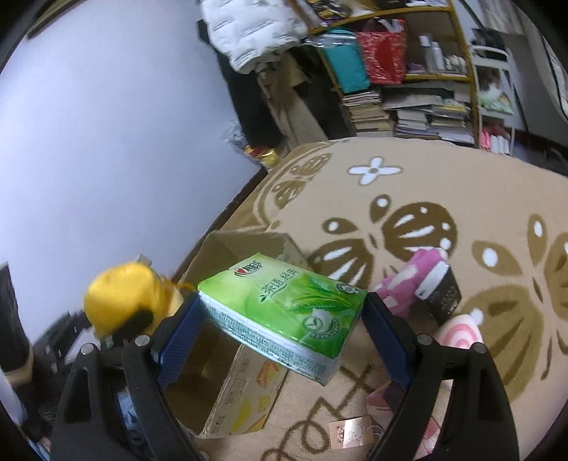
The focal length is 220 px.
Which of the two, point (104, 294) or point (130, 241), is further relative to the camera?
point (130, 241)

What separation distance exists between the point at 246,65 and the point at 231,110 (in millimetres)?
524

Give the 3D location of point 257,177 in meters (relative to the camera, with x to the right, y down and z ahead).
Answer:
(-0.174, -0.386, 1.420)

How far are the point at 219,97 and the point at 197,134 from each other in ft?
0.88

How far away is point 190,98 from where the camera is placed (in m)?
0.96

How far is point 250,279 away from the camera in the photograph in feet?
0.37

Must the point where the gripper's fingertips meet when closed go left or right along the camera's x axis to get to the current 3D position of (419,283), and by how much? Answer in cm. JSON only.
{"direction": "right", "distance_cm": 13.9}

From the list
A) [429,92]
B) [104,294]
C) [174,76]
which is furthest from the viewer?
[174,76]

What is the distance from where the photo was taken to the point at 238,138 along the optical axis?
1108 millimetres

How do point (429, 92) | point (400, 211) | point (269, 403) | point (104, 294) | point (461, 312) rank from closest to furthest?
point (104, 294), point (461, 312), point (269, 403), point (400, 211), point (429, 92)

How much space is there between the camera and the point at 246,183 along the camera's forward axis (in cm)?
138.9

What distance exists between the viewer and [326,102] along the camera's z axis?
1022mm

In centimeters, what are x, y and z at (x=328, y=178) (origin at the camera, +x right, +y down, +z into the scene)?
(9.4, -11.9, 44.6)

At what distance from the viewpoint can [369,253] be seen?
11.73 inches

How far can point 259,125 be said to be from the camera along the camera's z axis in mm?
1029

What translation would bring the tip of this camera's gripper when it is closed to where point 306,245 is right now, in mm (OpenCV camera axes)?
(37, -19, 231)

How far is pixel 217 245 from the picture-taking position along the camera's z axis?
0.33 m

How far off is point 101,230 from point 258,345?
118.0 centimetres

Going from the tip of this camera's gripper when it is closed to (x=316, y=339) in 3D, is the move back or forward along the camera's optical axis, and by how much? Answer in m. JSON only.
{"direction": "back", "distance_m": 0.051}

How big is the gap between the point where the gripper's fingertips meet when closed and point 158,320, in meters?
0.11

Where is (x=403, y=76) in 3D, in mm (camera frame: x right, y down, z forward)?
(507, -671, 635)

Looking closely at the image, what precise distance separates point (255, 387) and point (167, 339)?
16.9 centimetres

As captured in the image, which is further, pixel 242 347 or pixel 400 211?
pixel 400 211

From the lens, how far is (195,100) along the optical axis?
0.98 metres

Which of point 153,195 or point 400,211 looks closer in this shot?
point 400,211

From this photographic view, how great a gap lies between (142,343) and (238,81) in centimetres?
113.8

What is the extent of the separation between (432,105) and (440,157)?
690 mm
